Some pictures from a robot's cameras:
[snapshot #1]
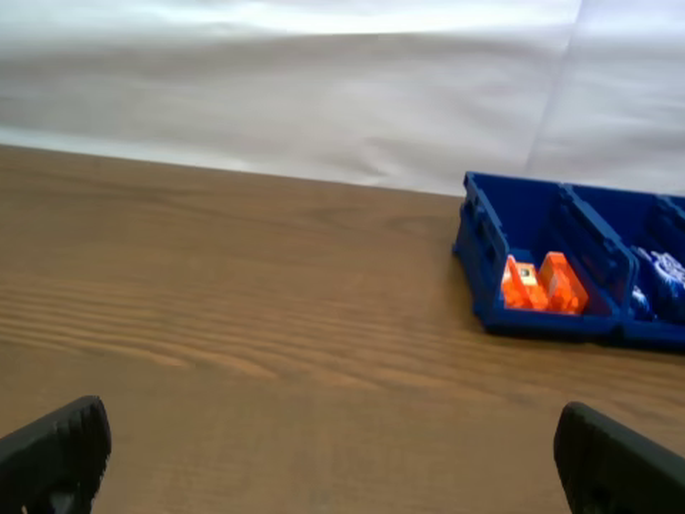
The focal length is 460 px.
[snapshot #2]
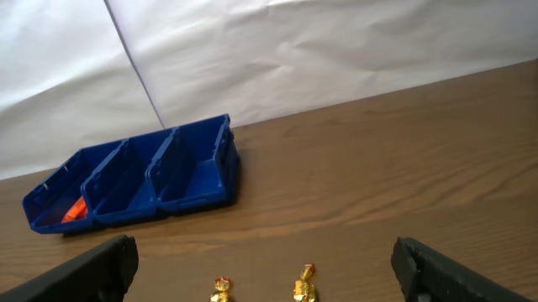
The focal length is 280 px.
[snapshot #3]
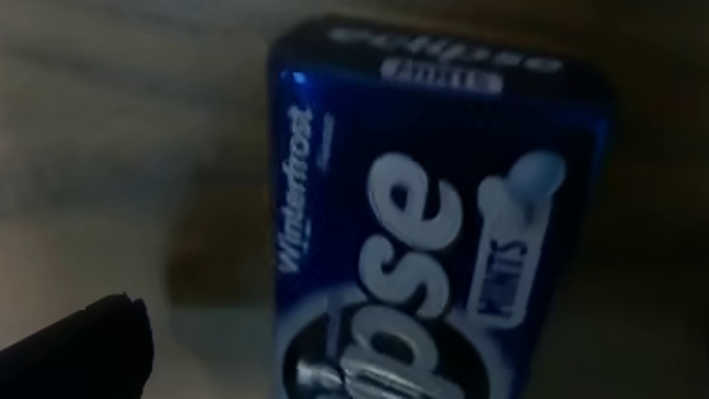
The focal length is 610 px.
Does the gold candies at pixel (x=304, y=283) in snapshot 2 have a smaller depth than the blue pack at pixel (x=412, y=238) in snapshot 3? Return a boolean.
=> False
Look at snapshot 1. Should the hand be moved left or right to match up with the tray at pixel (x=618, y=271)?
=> Right
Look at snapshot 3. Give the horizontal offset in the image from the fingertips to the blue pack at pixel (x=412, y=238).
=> Left by 0.3 centimeters
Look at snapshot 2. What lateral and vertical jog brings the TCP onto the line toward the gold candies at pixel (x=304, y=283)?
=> Right by 3.2 centimeters, then down by 15.0 centimeters
